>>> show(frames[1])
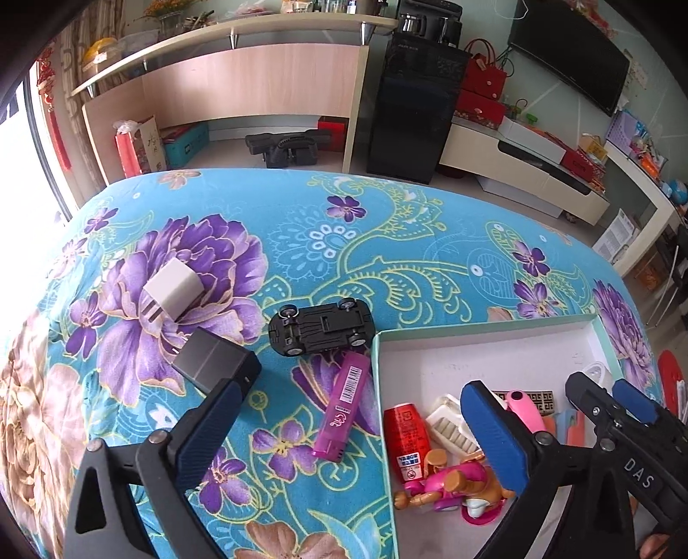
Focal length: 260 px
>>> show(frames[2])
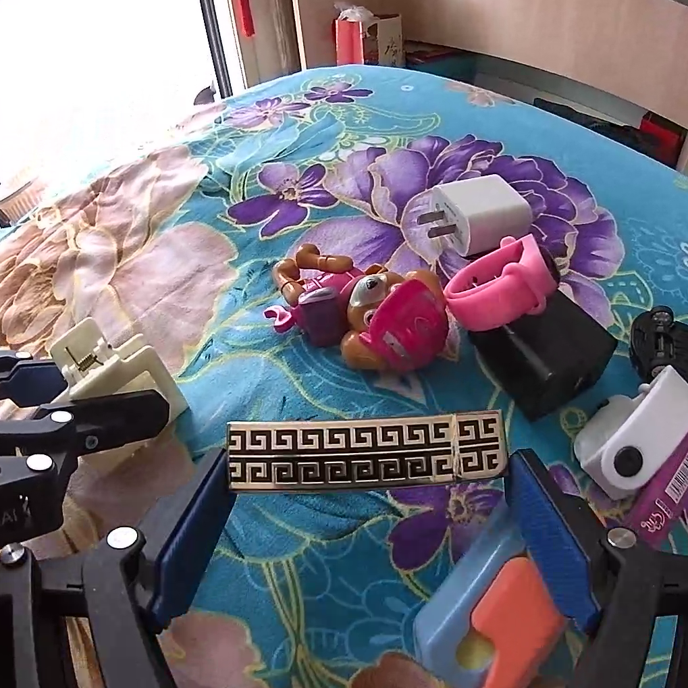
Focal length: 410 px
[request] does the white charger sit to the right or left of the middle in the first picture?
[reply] left
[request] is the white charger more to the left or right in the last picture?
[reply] right
